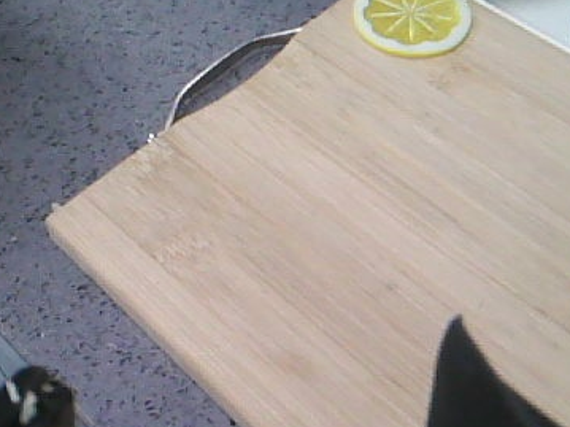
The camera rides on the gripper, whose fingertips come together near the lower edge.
**Question:** In which lateral direction, left or right, does the cutting board at (442, 207) sit relative to the gripper?
**Answer:** Right.

**Question:** How far in the gripper's pointing direction does the cutting board at (442, 207) lie beyond the fingertips in mm? A rough figure will do.
**Answer:** 212 millimeters.

